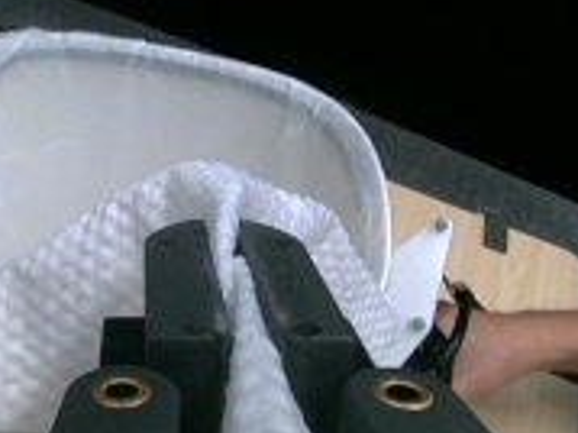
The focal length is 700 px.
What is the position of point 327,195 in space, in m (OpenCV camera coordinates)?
(0.017, -0.010, 0.343)

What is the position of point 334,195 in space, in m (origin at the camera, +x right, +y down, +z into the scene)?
(0.019, -0.010, 0.339)

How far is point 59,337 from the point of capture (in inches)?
5.40

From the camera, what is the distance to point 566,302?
0.641 m

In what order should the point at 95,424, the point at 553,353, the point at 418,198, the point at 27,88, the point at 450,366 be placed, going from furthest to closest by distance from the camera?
the point at 418,198 > the point at 553,353 > the point at 450,366 > the point at 27,88 > the point at 95,424

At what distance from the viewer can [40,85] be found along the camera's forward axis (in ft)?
1.102

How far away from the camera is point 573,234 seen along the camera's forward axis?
172.0cm

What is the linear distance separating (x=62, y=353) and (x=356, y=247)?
0.176 meters

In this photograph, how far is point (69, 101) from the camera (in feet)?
1.137

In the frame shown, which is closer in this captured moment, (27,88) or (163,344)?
(163,344)

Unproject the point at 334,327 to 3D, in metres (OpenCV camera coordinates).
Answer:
(0.005, 0.013, 0.085)

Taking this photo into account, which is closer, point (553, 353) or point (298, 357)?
point (298, 357)

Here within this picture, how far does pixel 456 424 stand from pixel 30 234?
32.4cm

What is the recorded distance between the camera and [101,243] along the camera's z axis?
0.464 ft

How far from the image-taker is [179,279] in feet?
0.306

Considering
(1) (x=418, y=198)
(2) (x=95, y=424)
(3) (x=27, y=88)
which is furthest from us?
(1) (x=418, y=198)

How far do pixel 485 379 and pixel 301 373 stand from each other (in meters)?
0.412

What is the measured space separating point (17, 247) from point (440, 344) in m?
0.235

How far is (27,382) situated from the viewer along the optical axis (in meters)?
0.135

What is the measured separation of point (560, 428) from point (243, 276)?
0.509 meters

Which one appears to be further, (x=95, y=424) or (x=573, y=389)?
(x=573, y=389)

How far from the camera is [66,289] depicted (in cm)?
13.9

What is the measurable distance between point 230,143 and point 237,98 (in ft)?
0.078
